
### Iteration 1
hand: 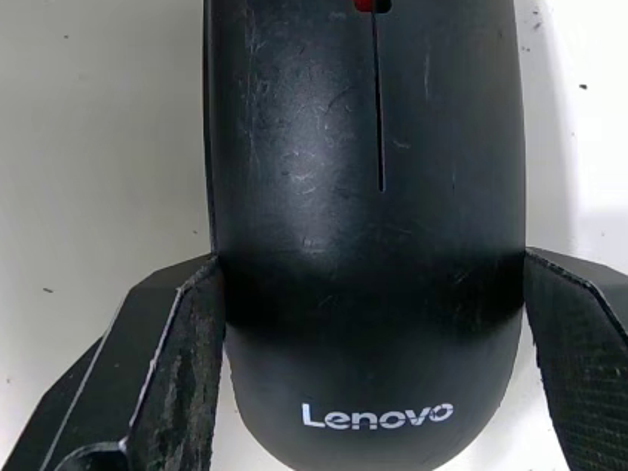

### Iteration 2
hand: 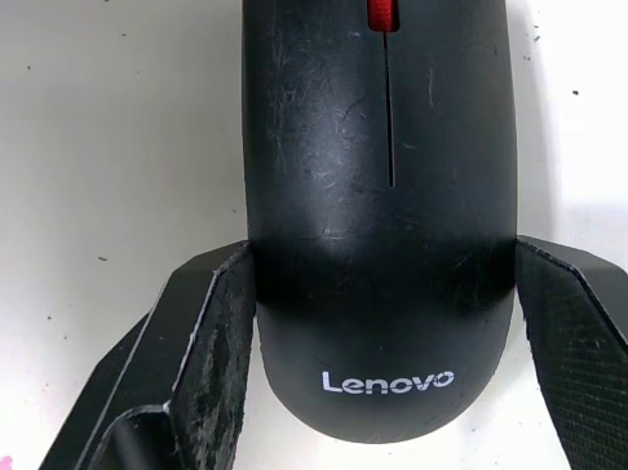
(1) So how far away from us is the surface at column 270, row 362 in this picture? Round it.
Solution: About 11 centimetres
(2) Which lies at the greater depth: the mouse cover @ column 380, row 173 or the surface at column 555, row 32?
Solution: The surface at column 555, row 32
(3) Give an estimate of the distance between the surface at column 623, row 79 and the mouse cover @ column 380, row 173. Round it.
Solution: About 8 centimetres
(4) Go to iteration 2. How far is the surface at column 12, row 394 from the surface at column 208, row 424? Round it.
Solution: About 10 centimetres
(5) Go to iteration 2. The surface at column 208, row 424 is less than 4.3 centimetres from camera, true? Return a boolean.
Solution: False
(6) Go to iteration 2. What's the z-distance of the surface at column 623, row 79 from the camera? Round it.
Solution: About 12 centimetres
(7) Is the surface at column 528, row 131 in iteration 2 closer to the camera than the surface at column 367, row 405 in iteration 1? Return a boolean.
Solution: False
